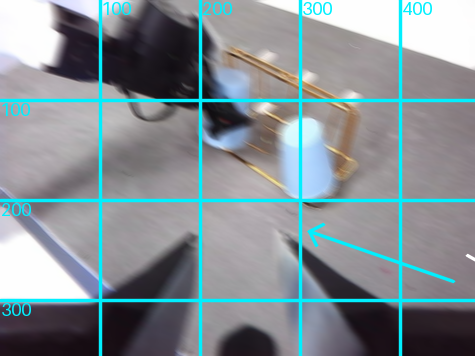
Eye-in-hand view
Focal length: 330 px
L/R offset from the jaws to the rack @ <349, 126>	Right 6 inches.
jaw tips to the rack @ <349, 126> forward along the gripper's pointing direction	13 inches.
